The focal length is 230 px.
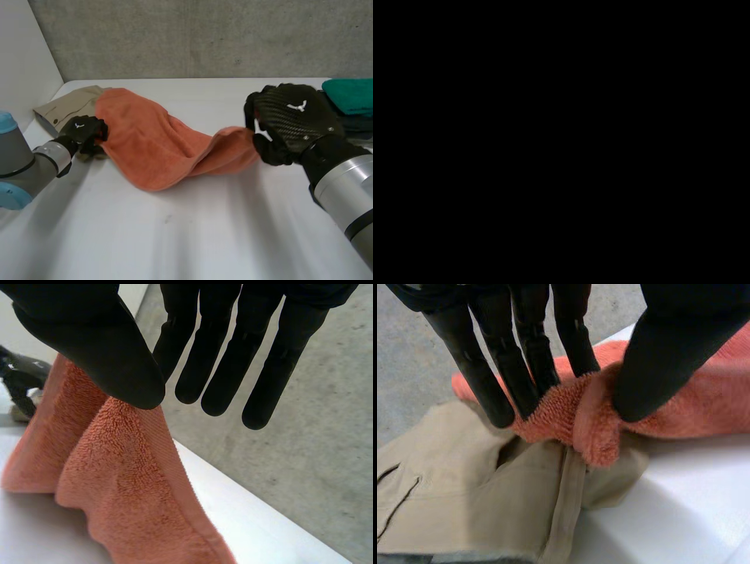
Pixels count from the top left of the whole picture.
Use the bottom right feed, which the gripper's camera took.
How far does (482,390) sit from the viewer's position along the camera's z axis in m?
0.115

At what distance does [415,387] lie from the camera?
0.484 meters

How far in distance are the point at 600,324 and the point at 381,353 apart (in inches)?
20.94

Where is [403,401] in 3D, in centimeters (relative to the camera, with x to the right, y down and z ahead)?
(-34.0, -5.3, 48.0)

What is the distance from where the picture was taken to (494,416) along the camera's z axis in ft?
0.395

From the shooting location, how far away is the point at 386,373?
45.7cm

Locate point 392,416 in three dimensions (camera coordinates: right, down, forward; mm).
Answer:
(-361, -21, 476)

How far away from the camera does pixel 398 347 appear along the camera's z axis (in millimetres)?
458

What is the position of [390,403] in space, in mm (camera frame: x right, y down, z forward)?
(-361, -47, 470)

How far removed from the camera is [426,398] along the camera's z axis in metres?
0.498

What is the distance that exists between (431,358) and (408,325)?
0.237 ft

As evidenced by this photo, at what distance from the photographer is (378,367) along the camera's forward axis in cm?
44.9

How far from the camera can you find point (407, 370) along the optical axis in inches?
18.57

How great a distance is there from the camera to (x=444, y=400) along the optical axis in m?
0.515

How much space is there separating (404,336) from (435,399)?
0.136 meters
